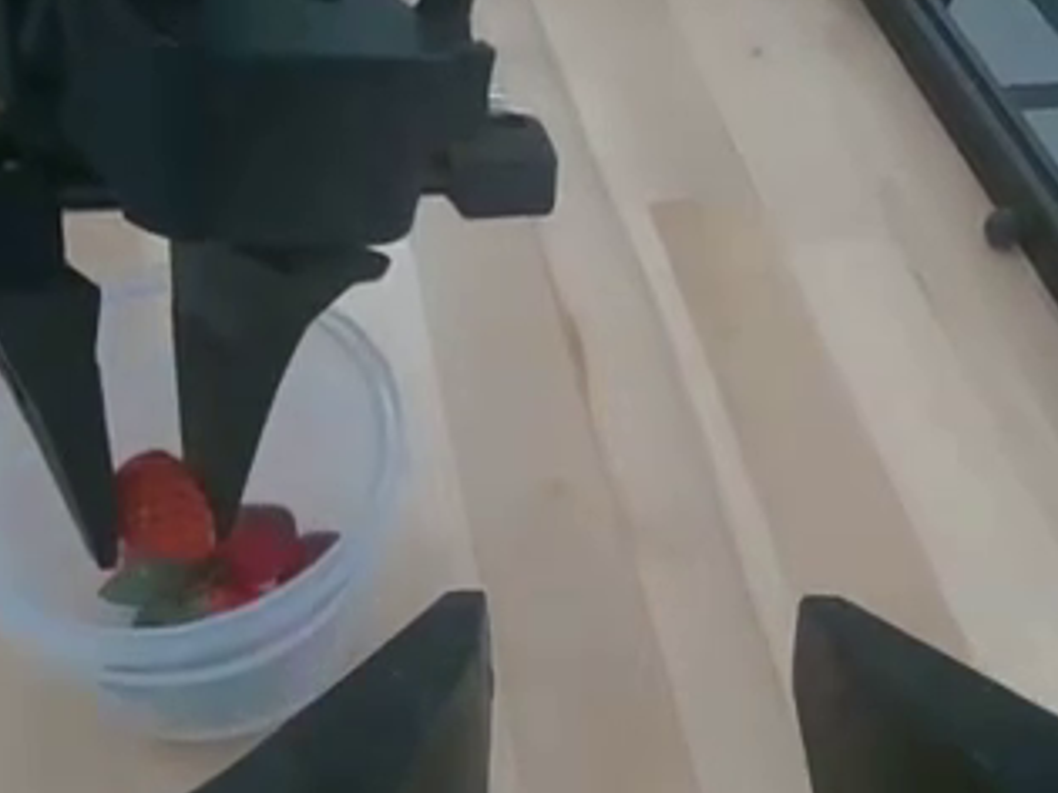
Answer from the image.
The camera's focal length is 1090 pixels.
If this photo were cut into a left photo and a right photo, which one, left or right, would the red strawberry located at <166, 519> mostly fit into?
Answer: left
With x increasing rightward, is the step dx from the red strawberry located at <166, 519> to the image centre positive?
Answer: yes
